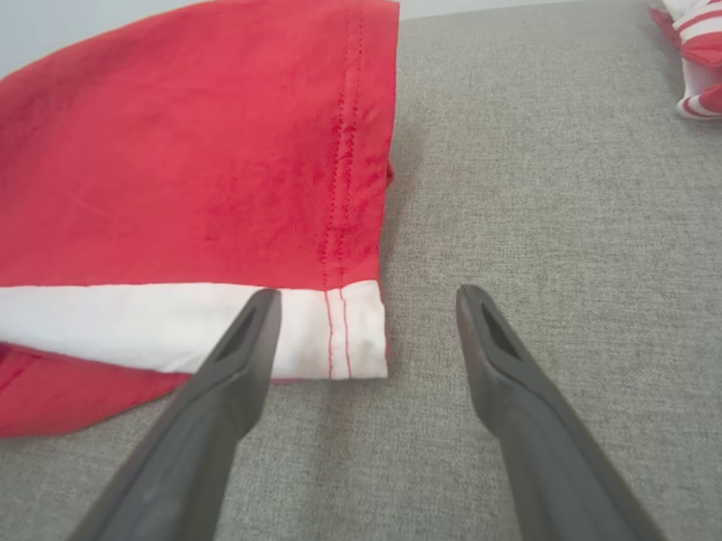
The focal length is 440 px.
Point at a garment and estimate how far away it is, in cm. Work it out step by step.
Location: (44, 249)
Opposite edges: (75, 45), (137, 403)
Apparent size = √((137 - 75)² + (403 - 45)²) = 363 px
Real size ≈ 14.5 cm
Distance = focal length · real size / apparent size = 440 · 14.5 / 363 = 17.6 cm
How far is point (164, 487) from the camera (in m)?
0.065
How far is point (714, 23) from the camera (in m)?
0.188
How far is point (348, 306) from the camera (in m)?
0.146
